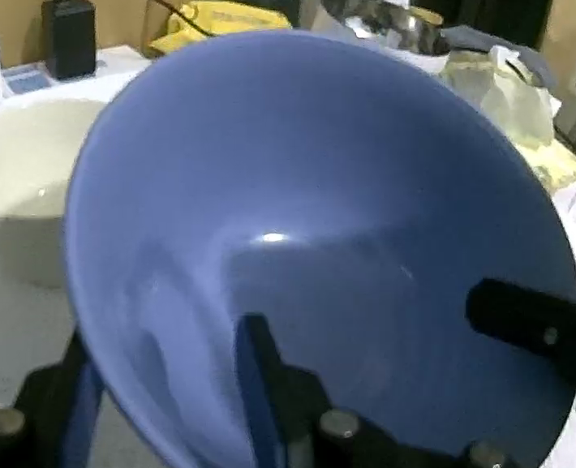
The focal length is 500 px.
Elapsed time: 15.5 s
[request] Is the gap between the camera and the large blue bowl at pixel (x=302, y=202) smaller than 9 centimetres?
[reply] no
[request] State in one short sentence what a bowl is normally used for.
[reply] A bowl is normally used for holding food.
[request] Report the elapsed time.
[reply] 15.5 seconds
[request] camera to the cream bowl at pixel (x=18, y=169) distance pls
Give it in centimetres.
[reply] ~26.9 centimetres
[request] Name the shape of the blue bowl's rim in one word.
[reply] Round
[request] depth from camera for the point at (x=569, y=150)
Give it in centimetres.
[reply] ~38.2 centimetres
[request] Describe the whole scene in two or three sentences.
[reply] A large blue bowl fills most of the view, with dark gripper parts along the lower edge and right side. A pale bowl sits to its left. Behind are a yellow item, a shiny metallic object, a small black box-like object and some crumpled translucent material.
